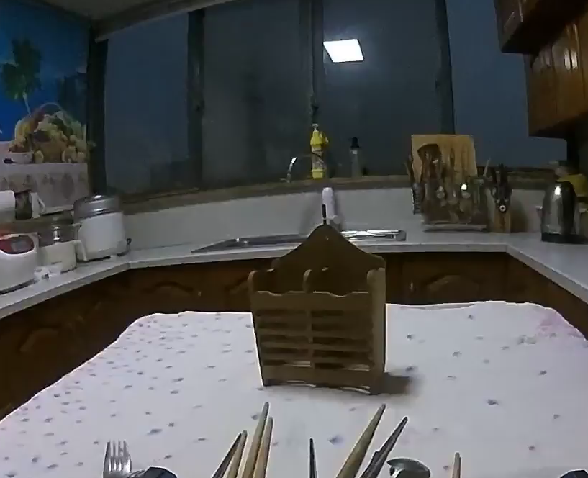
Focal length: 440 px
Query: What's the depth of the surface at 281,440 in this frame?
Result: 0.4 m
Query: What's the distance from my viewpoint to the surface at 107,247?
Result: 1.9 m
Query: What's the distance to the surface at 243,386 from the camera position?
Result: 0.5 m
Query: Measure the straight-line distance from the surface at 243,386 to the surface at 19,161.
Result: 2.0 m
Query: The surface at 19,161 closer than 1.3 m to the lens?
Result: no
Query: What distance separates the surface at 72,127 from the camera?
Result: 2.3 m
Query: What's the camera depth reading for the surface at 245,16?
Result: 2.3 m
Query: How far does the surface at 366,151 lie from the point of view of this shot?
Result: 2.2 m
